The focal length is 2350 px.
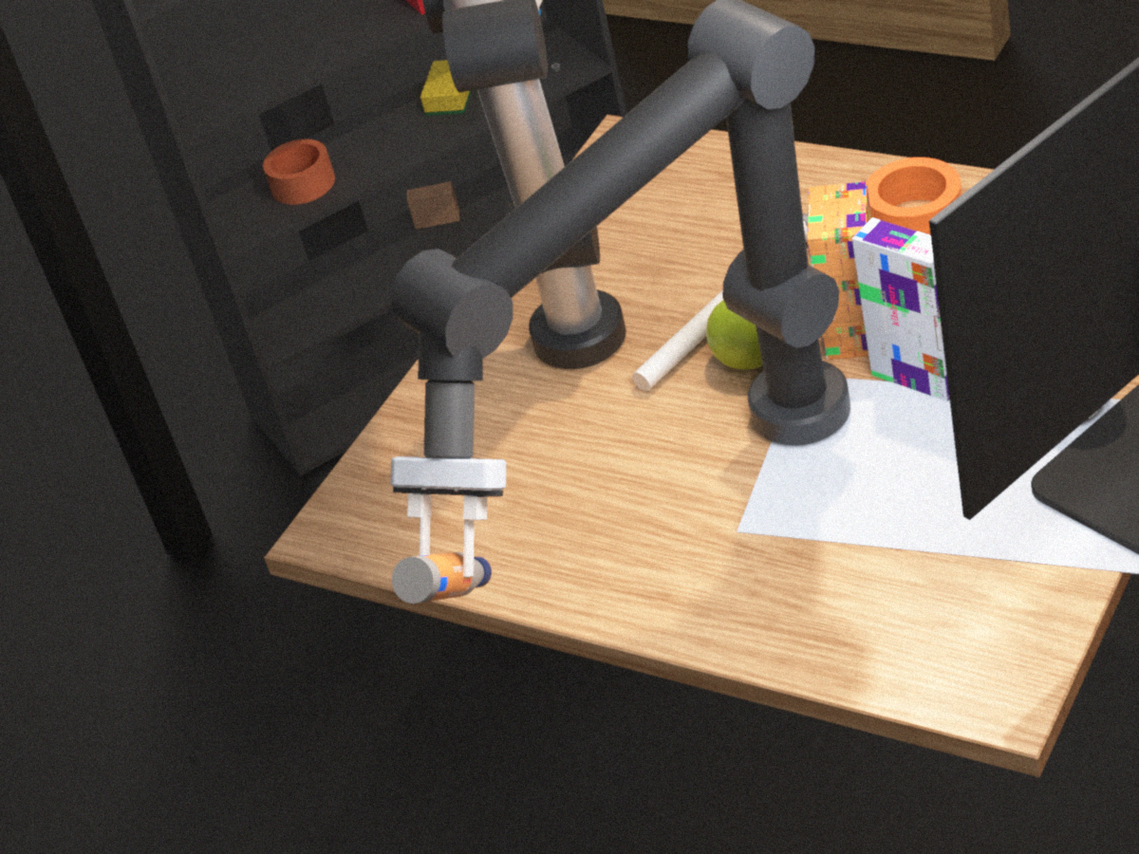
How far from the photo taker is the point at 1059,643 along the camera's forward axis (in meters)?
2.144

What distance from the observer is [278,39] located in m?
3.469

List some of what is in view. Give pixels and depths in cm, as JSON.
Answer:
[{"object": "box", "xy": [901, 306], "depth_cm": 235.8}, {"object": "bottle", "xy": [438, 577], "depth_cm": 213.3}]

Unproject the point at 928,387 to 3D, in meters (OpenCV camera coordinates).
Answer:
(0.369, -0.040, 2.412)

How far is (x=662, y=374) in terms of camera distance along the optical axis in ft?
8.228

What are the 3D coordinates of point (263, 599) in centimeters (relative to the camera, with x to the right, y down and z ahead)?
(-46.1, 25.9, 353.7)

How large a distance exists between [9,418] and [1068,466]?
2.218 m

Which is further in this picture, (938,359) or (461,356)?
(938,359)

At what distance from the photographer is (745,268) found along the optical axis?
2318mm

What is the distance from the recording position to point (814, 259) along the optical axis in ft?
7.882

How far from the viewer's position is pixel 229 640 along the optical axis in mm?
3485

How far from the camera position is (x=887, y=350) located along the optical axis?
2.416m

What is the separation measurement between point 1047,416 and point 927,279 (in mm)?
263

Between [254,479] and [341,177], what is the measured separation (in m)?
0.524

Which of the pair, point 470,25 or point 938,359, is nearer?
point 470,25

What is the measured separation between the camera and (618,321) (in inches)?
100.71

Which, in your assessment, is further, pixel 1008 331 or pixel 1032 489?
pixel 1032 489

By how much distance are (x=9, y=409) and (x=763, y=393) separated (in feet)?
6.426
